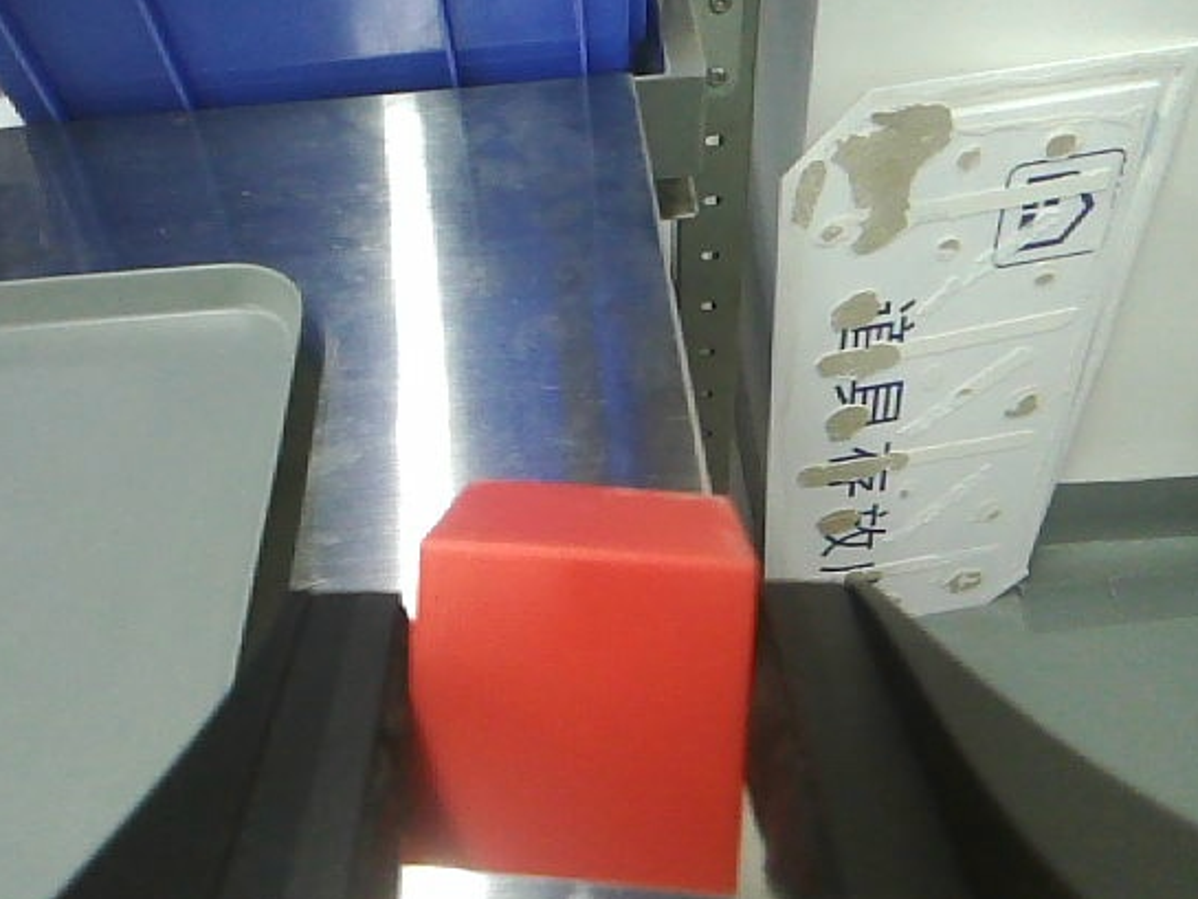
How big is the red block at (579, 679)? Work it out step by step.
Real span ≈ 3.9 cm
Edges: (564, 877), (594, 487)
Apparent span = √((594 − 564)² + (877 − 487)²) = 391 px
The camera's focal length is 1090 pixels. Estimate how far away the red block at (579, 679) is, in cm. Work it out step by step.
Depth = focal length × real span ÷ apparent span = 1090 × 3.9 ÷ 391 = 10.9 cm
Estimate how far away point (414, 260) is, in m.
0.432
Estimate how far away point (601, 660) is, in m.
0.101
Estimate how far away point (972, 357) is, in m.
0.950
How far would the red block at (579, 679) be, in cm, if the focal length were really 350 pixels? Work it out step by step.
Depth = focal length × real span ÷ apparent span = 350 × 3.9 ÷ 391 = 3.5 cm
